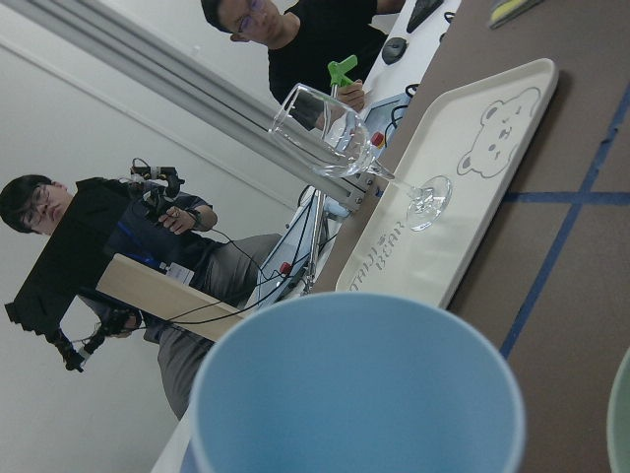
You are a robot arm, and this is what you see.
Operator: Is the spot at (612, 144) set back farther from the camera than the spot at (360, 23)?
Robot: No
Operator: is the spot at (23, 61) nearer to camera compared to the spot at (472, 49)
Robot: No
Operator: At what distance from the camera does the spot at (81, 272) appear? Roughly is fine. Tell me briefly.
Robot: 45 inches, roughly.
